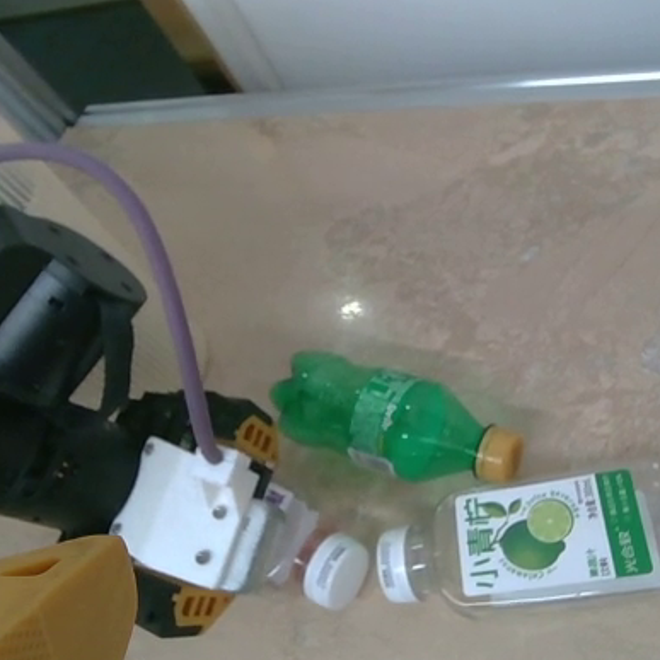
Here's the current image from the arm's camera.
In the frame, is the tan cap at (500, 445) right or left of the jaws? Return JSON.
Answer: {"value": "right"}
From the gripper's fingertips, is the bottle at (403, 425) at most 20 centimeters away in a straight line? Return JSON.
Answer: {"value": false}
